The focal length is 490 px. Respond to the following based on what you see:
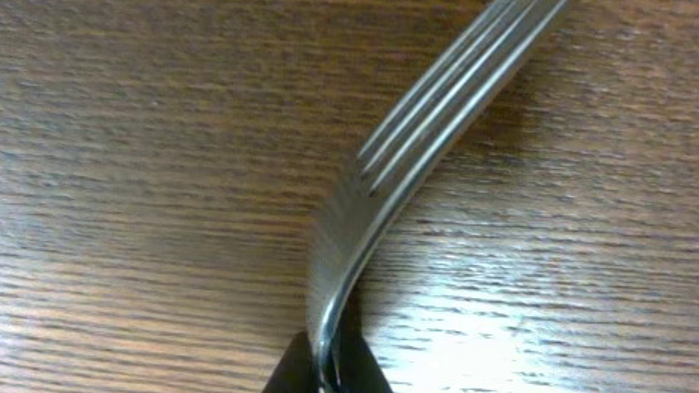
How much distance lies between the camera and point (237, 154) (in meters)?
0.087

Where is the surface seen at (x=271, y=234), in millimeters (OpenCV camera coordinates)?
(-15, 7, 92)

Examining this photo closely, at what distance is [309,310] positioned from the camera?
0.097 meters

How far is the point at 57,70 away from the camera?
0.273 ft

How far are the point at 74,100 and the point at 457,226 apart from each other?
0.239 feet

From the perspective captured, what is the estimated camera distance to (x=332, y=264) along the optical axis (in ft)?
0.299

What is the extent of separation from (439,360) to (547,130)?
1.95 inches

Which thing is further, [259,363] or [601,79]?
[259,363]

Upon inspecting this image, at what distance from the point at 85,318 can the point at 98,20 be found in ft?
0.201

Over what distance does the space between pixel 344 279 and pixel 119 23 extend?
59 millimetres

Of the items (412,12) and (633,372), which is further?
(633,372)

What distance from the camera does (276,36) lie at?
79 millimetres

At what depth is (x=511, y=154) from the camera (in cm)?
8.5

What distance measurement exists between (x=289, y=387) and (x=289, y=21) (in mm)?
57

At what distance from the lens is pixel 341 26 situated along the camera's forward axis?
0.257 ft

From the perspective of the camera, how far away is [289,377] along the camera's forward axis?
0.074m

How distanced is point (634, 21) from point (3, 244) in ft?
0.401

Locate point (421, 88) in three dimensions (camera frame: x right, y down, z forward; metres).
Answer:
(0.012, -0.018, 0.081)

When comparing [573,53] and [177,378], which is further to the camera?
[177,378]

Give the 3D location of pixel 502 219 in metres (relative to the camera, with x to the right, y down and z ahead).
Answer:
(0.027, 0.004, 0.089)

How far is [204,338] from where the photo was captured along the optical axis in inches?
3.99
